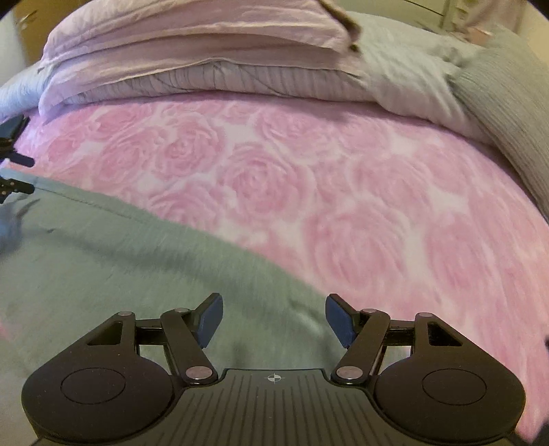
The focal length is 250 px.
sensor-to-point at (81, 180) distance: 326 millimeters
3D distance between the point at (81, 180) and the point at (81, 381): 408 millimeters
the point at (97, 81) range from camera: 424 millimeters
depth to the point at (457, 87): 352 millimeters
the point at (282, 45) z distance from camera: 350 millimeters
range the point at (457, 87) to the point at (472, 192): 234 millimeters
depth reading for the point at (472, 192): 333 millimeters
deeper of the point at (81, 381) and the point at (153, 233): the point at (153, 233)
